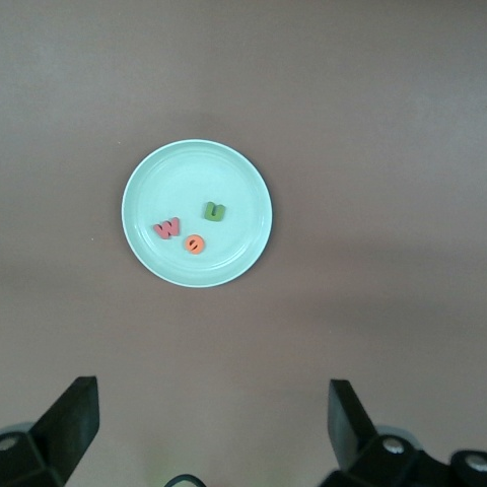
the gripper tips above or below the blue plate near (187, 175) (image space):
below
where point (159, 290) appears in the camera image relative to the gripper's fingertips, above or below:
above
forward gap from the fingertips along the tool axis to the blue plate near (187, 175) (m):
0.378
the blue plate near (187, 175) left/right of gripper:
left
